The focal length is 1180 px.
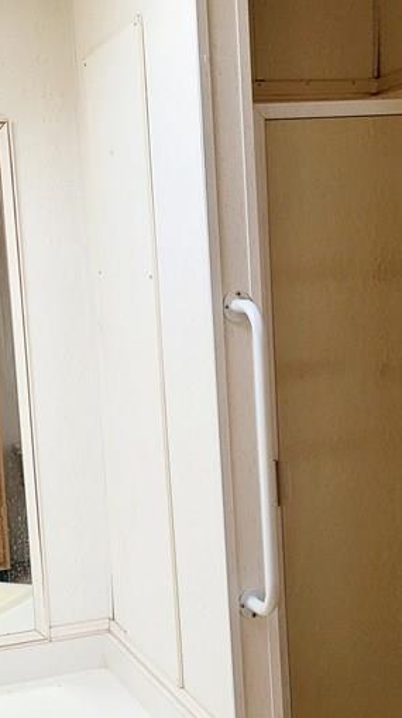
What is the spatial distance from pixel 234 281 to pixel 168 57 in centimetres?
42

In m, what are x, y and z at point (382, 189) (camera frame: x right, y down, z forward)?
(0.35, -0.33, 2.32)

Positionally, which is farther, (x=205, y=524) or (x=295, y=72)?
(x=295, y=72)

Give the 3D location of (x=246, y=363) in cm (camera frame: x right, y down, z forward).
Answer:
(8, 1, 205)

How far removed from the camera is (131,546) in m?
2.60

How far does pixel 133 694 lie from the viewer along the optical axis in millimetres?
2589

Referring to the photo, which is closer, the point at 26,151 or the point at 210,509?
the point at 210,509

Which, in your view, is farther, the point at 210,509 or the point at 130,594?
the point at 130,594

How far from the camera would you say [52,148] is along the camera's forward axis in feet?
8.88

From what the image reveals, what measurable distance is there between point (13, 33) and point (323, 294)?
0.94 m

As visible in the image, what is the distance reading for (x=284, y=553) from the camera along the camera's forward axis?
2.27 metres

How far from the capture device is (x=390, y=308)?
7.68 feet

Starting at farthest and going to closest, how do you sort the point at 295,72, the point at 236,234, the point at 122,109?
1. the point at 295,72
2. the point at 122,109
3. the point at 236,234

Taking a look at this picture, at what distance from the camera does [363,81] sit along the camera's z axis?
2.99m

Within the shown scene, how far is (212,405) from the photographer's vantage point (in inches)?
80.0

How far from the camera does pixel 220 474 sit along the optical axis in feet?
6.64

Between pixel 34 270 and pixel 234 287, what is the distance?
0.80 metres

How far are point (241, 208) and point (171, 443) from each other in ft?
1.64

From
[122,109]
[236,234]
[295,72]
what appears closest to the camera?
[236,234]

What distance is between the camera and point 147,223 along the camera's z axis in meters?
2.31

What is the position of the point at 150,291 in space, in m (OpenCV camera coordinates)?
(-0.10, -0.13, 2.32)

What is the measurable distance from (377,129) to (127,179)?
0.50 m

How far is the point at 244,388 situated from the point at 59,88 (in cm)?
100
